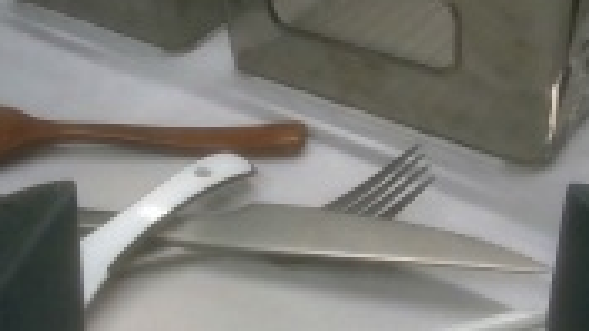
Of the spot at (78, 11) and the spot at (406, 292), which is a longer way from the camera?
=> The spot at (78, 11)
So how far away from us is the spot at (450, 91) in this picture?
=> Approx. 26.3 centimetres
How far away from the viewer does the spot at (416, 312) sit?
=> Approx. 22.2 centimetres
What's the z-distance of the spot at (403, 275) from the camera?
=> Approx. 23.4 centimetres
What depth would a depth sensor at the camera report for the spot at (356, 88)?
=> Approx. 29.4 centimetres
What is the depth value of the spot at (252, 18)?
=> Approx. 30.8 centimetres
